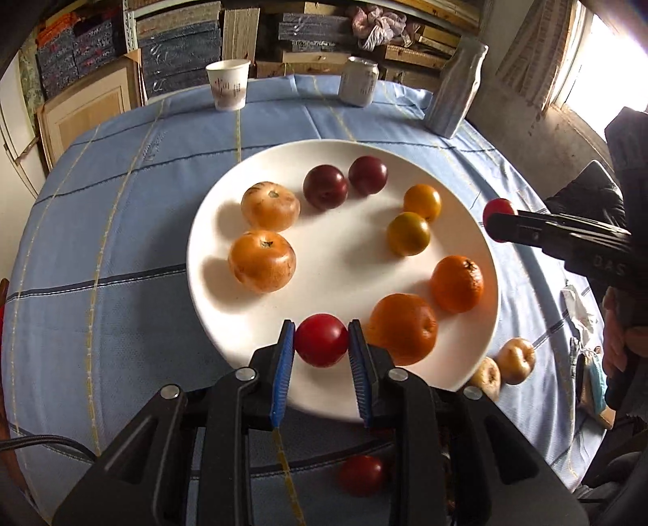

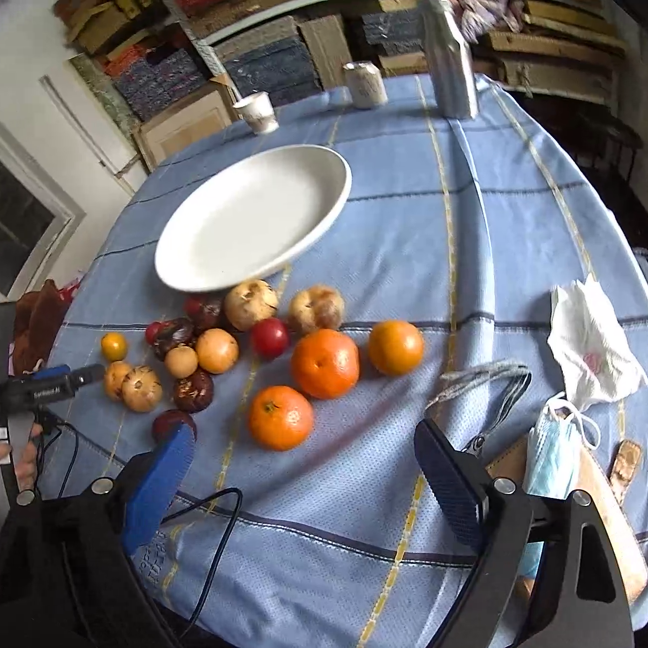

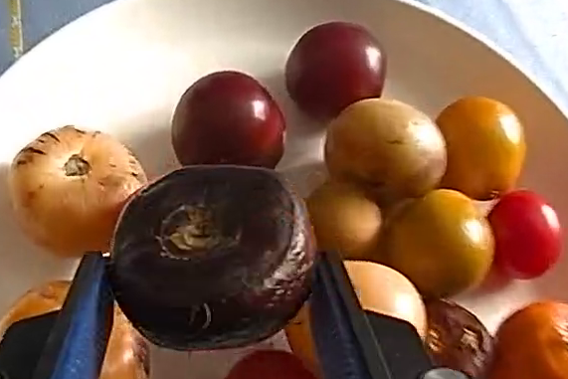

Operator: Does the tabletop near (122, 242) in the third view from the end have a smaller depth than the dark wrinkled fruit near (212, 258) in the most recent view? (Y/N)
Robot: N
